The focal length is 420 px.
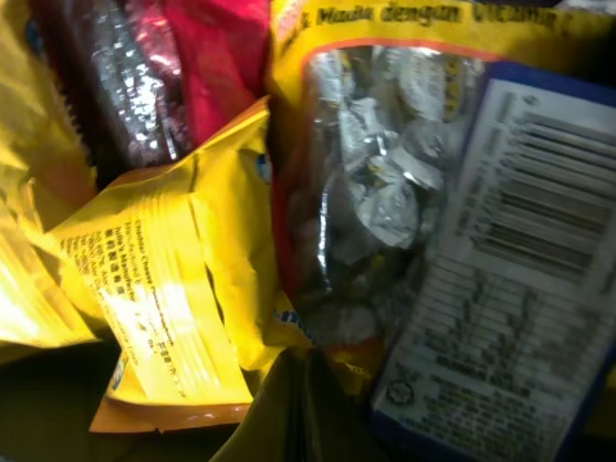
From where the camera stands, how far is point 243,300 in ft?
0.317

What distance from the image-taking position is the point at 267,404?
0.225ft

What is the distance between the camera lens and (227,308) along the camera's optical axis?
0.097 meters

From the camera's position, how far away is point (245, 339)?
3.87 inches

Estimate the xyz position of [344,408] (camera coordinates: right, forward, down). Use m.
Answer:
(0.006, 0.068, 0.029)

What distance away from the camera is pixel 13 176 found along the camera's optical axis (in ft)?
0.349

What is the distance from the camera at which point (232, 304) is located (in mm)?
96

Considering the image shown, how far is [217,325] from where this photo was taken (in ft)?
0.323

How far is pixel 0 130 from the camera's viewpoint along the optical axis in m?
0.104

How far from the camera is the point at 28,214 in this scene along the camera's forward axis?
107 millimetres
